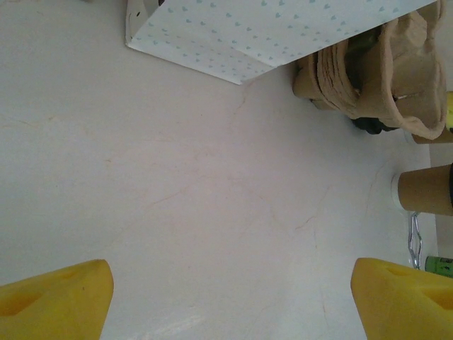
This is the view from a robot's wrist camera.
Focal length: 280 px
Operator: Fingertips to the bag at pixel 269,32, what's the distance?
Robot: Around 15.6 cm
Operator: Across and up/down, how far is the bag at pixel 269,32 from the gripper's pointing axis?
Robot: Right 2.5 cm, up 7.4 cm
